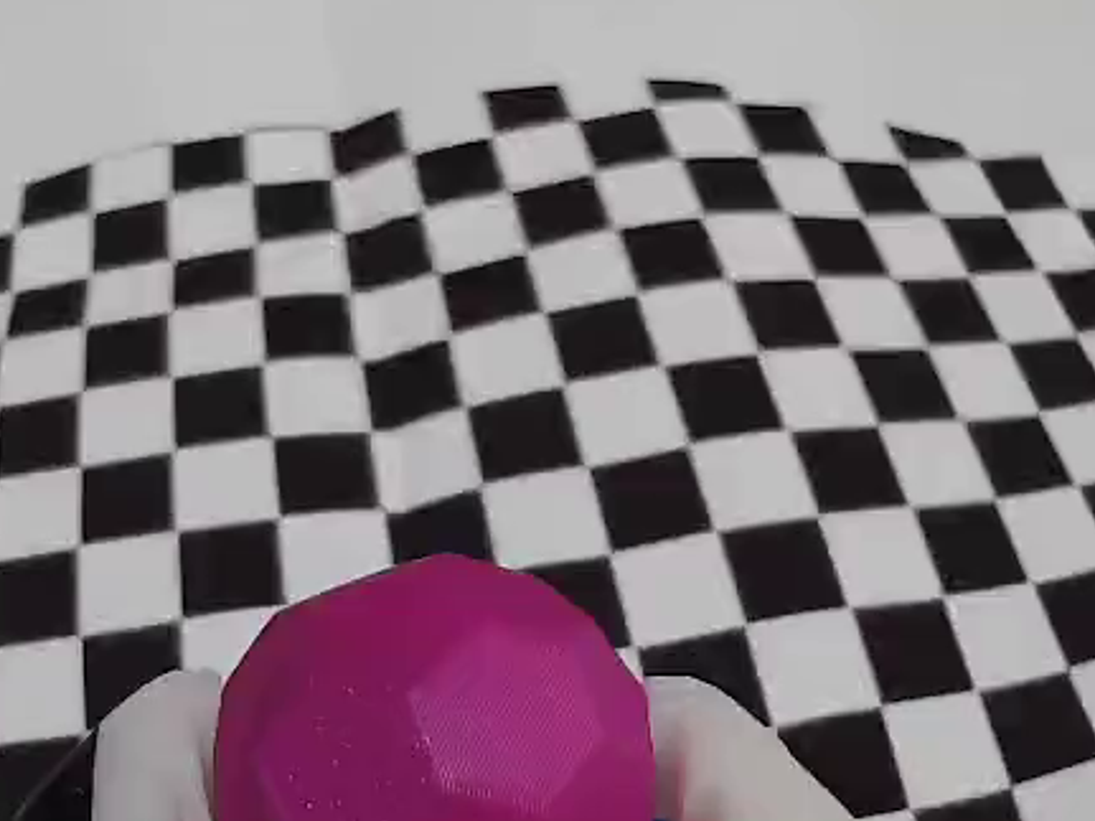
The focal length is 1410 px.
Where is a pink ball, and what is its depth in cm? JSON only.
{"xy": [438, 758], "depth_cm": 9.8}
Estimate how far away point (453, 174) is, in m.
0.327
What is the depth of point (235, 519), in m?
0.267
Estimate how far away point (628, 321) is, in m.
0.290
